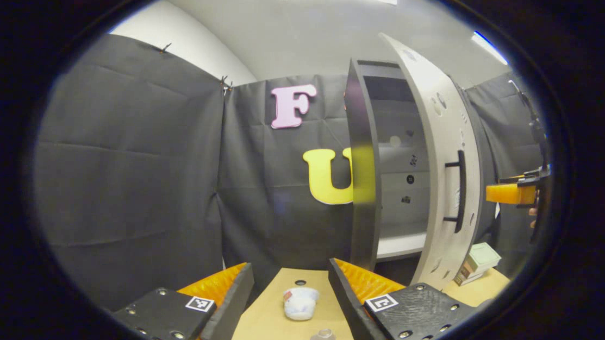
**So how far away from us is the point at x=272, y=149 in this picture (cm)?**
95.5 centimeters

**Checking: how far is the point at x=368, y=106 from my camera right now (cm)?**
40.4 centimeters

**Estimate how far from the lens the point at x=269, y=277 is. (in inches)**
33.7 inches

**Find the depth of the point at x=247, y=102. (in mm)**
1037 millimeters

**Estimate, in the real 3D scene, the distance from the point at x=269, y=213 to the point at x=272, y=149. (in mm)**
405 millimeters

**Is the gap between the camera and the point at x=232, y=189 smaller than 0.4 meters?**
no

